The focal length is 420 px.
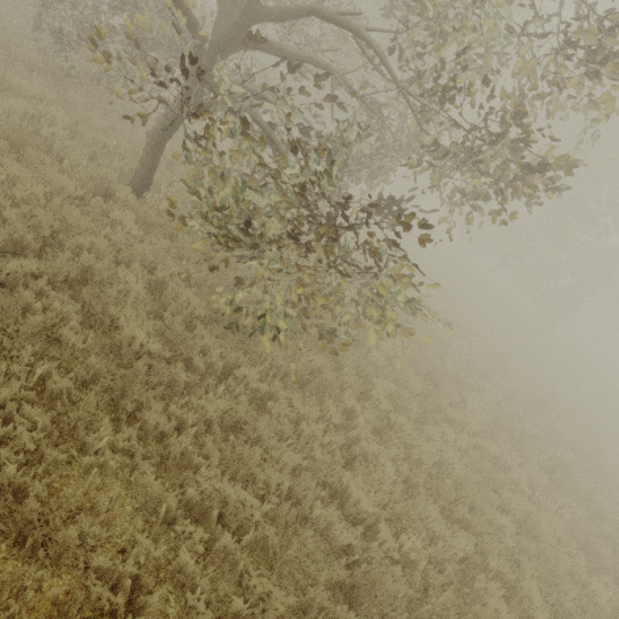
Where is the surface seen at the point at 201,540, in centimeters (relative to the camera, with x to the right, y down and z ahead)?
(-115, 244, 446)

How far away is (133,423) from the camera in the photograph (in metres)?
5.01

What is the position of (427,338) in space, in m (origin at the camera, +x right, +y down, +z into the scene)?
(1.63, 0.40, 5.92)

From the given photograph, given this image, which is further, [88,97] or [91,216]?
[88,97]

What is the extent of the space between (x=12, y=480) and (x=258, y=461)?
2.45 m

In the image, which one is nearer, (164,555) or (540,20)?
(164,555)

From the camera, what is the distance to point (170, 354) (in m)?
5.64

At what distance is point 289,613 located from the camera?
4157 mm

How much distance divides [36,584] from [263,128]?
638 cm

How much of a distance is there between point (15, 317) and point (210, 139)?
9.87 feet

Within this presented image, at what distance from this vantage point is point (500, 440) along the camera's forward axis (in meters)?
9.68

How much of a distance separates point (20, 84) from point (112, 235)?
5.17 metres

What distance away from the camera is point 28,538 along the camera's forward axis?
11.3ft

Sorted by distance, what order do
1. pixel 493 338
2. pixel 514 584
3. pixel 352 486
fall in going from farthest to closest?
pixel 493 338
pixel 514 584
pixel 352 486

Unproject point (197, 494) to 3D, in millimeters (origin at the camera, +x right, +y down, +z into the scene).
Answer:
(-1212, 1992, 4528)

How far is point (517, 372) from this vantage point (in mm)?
15873

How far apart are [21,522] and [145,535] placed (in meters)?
1.01

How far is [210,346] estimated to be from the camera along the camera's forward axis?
6.47 m

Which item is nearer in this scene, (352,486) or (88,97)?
(352,486)

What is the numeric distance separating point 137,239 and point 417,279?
1330 centimetres

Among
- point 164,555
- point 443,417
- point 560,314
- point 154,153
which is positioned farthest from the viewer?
point 560,314

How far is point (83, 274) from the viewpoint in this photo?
20.7 feet

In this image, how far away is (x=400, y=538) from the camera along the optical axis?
19.4ft
